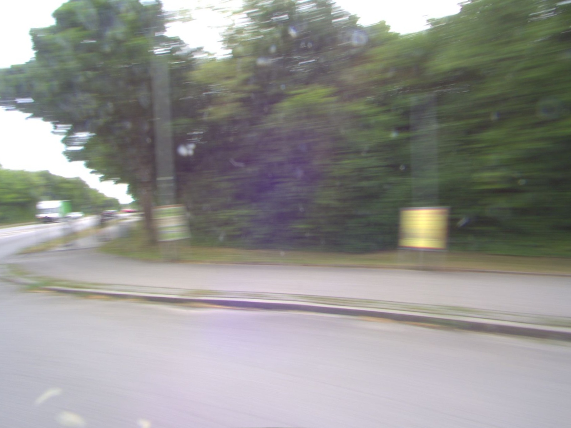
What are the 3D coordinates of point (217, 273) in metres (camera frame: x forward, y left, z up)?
(7.70, 1.50, -1.28)

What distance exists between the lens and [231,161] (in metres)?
13.5

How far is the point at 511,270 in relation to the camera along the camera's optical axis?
22.2 feet

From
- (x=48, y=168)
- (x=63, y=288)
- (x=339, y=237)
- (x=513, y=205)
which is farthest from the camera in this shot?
(x=48, y=168)

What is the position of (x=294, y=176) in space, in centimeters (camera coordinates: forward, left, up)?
(952, -23, 98)

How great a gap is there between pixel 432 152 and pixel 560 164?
2.52 metres

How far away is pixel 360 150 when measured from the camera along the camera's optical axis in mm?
9009

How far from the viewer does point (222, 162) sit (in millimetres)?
13505

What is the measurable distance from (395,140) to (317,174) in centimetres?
217

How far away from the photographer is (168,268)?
8567 millimetres

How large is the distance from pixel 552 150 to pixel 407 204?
9.63ft

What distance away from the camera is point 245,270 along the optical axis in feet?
26.1

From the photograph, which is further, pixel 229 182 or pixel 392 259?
pixel 229 182

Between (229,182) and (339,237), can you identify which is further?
(229,182)

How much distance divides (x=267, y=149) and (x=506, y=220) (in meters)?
6.55

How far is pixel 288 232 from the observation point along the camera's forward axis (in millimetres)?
10287

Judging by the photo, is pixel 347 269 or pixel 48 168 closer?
pixel 347 269

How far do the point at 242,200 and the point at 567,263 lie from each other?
951 centimetres

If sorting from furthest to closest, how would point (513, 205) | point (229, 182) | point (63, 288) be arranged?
1. point (229, 182)
2. point (513, 205)
3. point (63, 288)

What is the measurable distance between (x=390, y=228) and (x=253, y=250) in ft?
13.3

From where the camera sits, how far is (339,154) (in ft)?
30.8

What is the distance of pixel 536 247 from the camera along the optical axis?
25.9 ft

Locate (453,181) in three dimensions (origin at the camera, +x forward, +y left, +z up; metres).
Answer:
(8.09, -3.79, 0.70)
